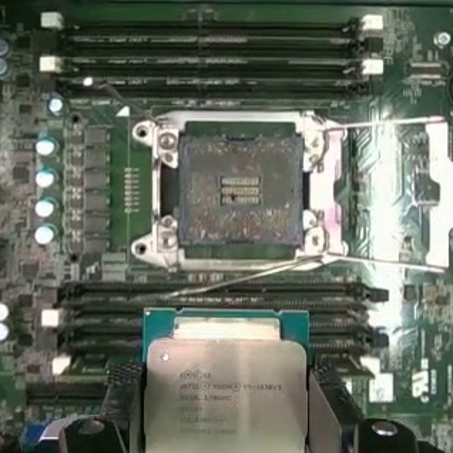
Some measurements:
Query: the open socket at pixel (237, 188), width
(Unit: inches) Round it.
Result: Just about 3 in.
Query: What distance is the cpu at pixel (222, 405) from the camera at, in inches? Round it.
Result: It's 6 in away.
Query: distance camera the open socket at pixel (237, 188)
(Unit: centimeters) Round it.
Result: Close to 27 cm.
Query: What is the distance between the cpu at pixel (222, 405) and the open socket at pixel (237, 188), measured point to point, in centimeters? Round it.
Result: roughly 13 cm
